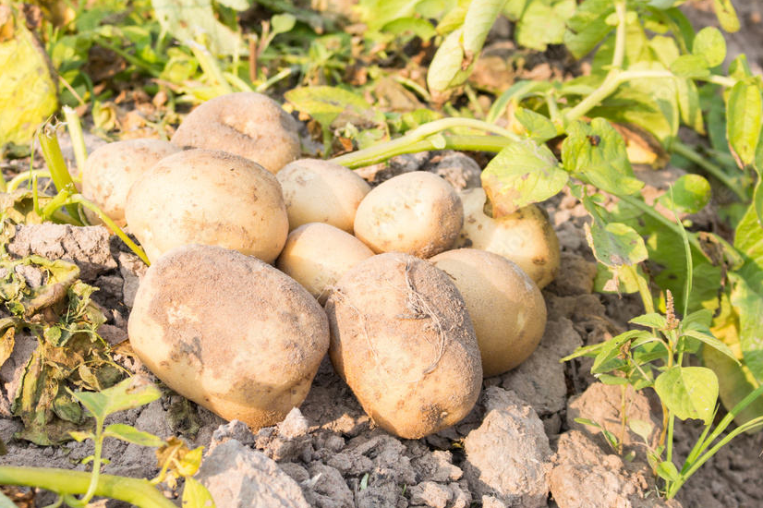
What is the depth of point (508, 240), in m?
0.825
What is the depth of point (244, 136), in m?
0.842
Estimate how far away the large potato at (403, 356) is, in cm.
73.9
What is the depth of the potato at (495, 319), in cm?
78.2
